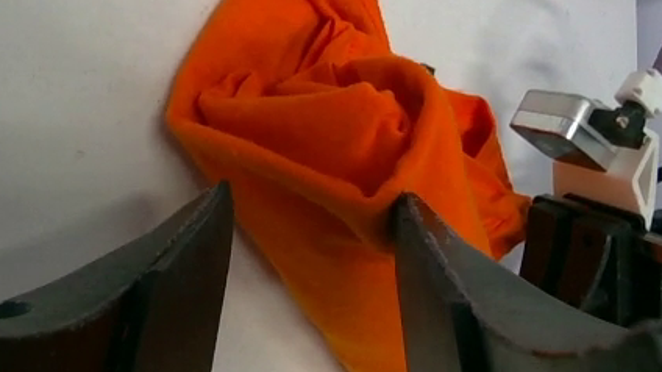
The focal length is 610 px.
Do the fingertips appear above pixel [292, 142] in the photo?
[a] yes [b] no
b
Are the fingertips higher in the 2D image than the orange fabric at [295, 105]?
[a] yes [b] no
b
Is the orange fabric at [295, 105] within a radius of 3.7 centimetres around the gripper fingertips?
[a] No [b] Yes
b
